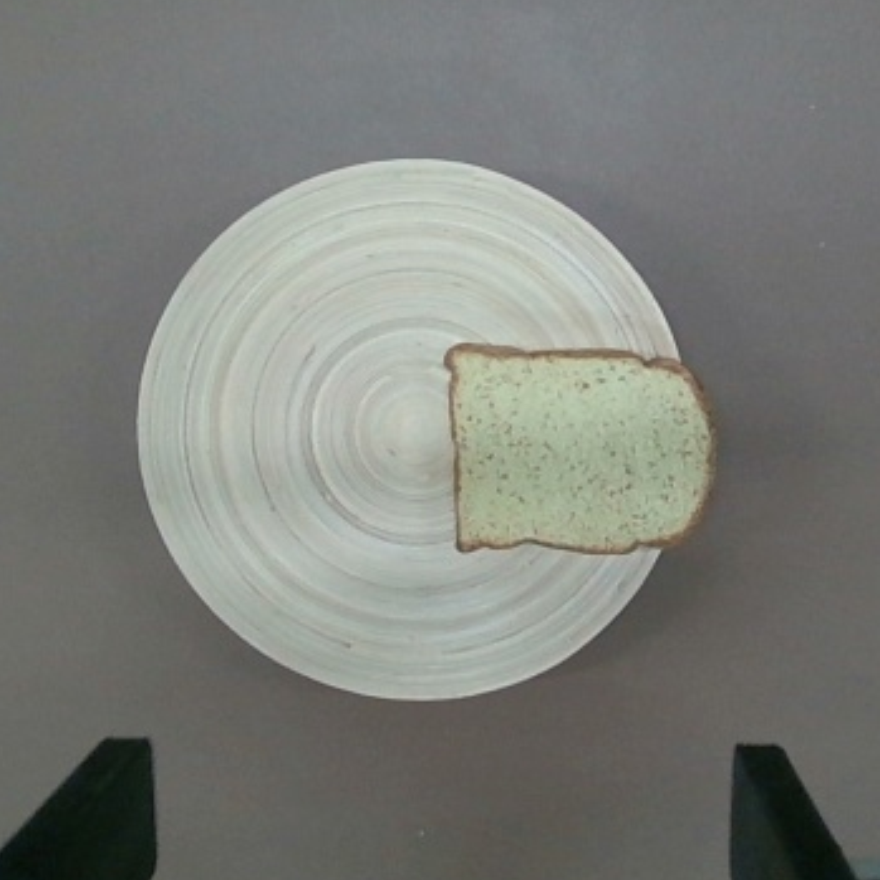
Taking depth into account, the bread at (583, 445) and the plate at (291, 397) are 167 mm apart.
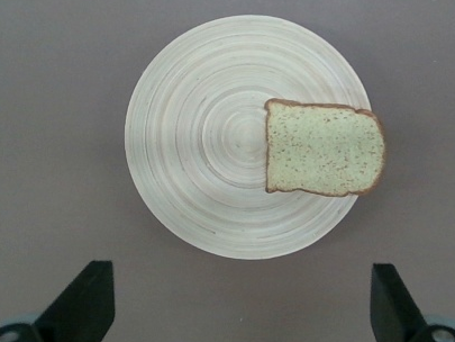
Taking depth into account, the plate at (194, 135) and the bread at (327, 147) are 167 mm apart.
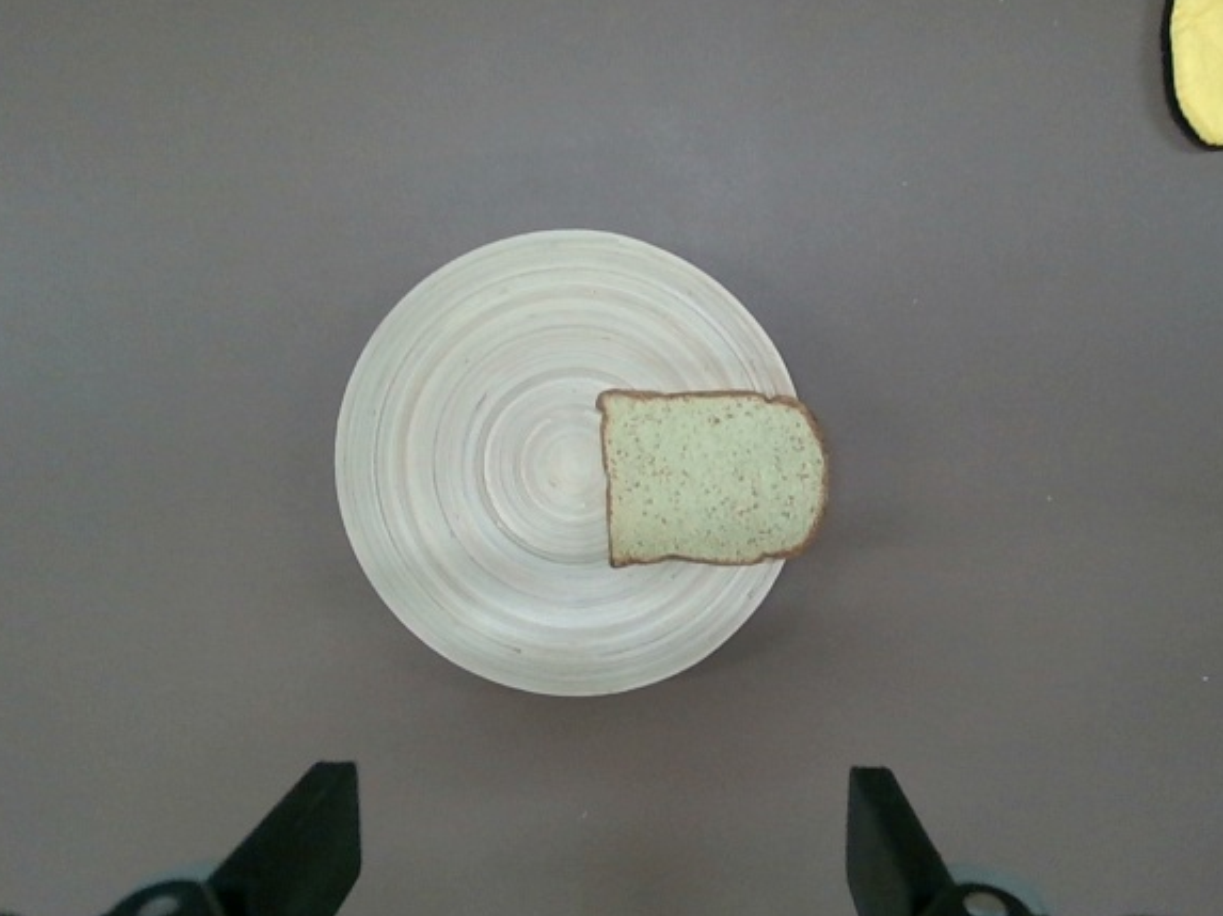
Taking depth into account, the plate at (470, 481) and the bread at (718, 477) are 166 mm apart.
